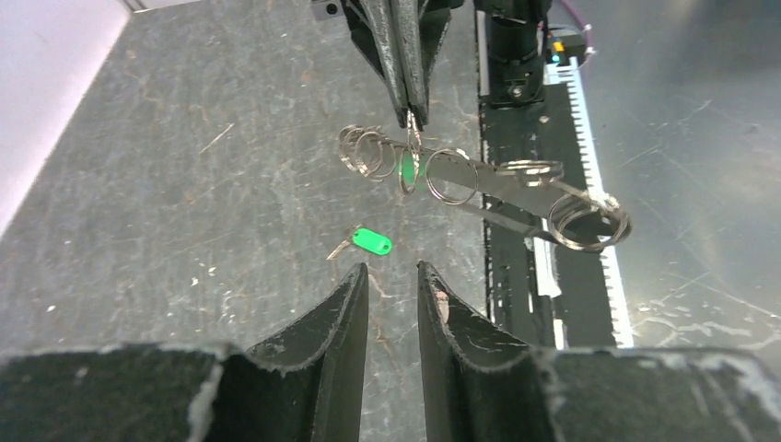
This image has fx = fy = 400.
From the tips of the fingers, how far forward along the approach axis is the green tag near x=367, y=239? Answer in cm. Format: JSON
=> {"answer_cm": 19.9}
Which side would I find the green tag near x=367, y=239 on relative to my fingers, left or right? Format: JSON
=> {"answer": "left"}
